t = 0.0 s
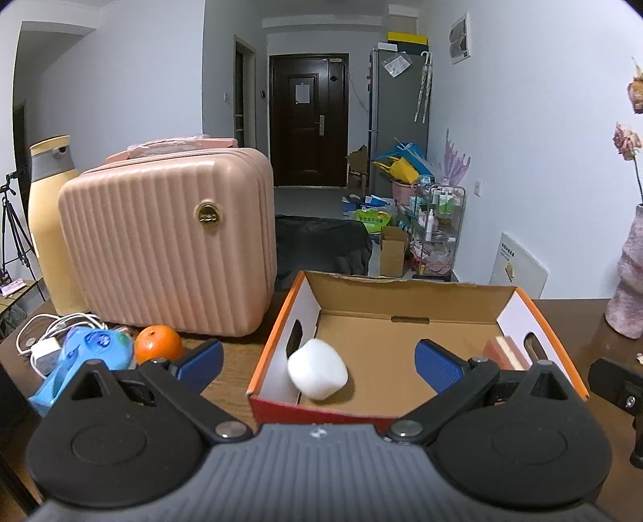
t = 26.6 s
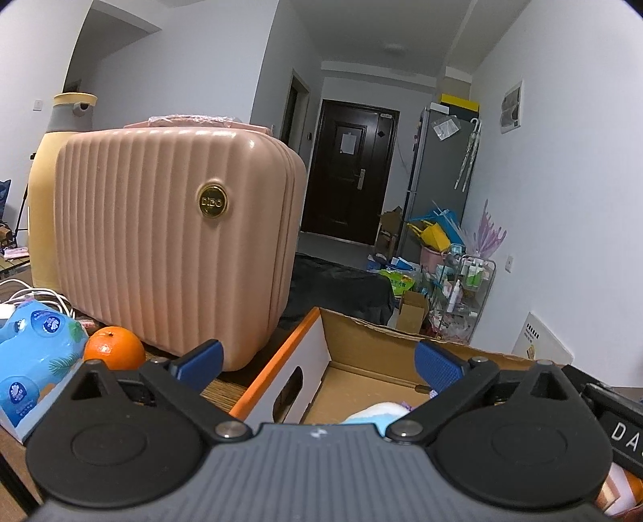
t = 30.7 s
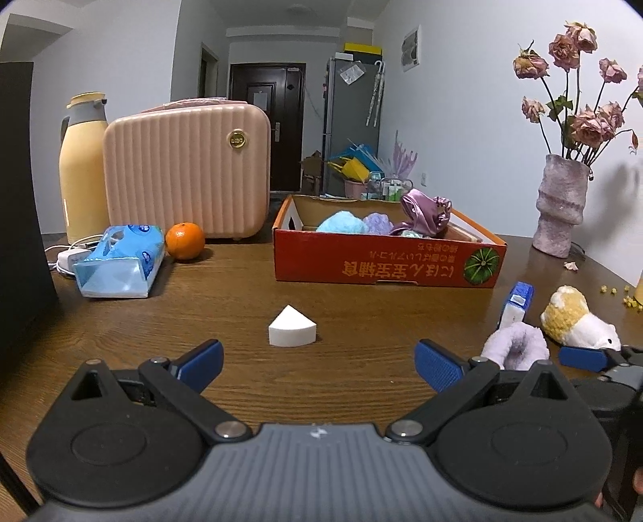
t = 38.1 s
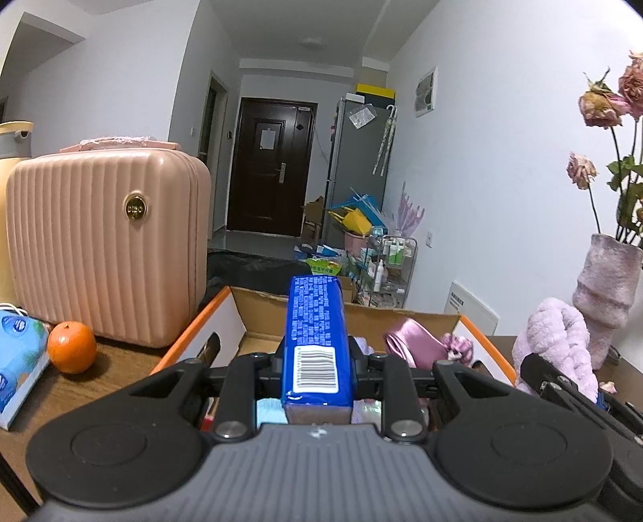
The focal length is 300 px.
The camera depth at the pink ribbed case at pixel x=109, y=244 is 27 centimetres.
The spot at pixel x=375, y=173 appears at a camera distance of 281 centimetres.
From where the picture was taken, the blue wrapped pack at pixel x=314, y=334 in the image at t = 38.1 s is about 12 centimetres away.
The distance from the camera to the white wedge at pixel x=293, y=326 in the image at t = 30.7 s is 27 centimetres.
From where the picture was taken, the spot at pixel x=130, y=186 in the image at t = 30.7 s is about 44 centimetres away.
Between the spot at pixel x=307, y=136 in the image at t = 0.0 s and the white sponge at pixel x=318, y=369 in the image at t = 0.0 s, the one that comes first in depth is the white sponge at pixel x=318, y=369 in the image at t = 0.0 s.
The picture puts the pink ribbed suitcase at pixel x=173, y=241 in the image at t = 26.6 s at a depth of 24 centimetres.
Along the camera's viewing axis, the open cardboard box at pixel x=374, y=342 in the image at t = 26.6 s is 32 centimetres out.
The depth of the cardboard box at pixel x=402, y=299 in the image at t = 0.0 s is 42 centimetres.
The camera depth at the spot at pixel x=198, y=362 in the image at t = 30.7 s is 11 centimetres.
